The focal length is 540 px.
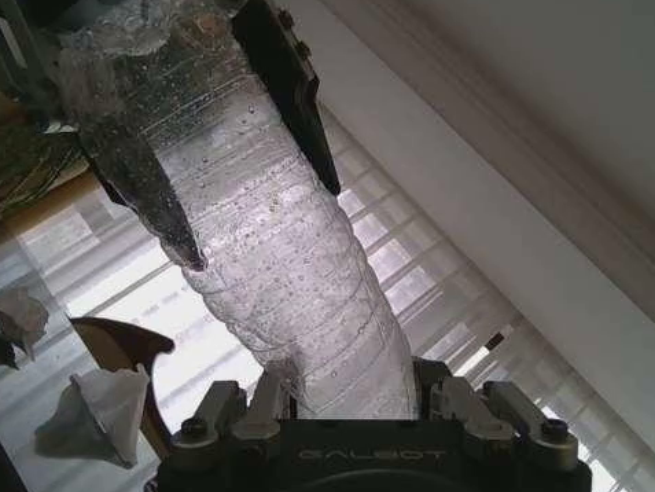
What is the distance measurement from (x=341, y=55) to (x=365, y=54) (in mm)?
213

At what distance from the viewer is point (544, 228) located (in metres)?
2.024

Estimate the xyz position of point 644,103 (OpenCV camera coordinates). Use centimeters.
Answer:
(103.0, -46.2, 172.7)

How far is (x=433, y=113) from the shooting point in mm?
2169

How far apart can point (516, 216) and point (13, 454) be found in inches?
81.31

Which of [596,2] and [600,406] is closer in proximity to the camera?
[596,2]

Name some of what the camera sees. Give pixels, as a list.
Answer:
- bottle [287,261]

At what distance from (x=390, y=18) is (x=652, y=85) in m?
1.097

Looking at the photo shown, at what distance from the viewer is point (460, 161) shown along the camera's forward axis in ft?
7.304

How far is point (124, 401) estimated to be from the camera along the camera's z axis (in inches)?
20.77

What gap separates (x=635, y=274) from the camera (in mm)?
1895

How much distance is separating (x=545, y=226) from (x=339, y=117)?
1379mm

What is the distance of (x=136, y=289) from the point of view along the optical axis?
8.702 ft

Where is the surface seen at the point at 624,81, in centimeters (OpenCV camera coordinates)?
(97.0, -53.7, 174.0)

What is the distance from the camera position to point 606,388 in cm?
239.5

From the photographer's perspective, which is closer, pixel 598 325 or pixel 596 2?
pixel 596 2

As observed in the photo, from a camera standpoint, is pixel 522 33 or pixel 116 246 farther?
pixel 116 246

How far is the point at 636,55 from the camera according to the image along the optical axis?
1653 mm
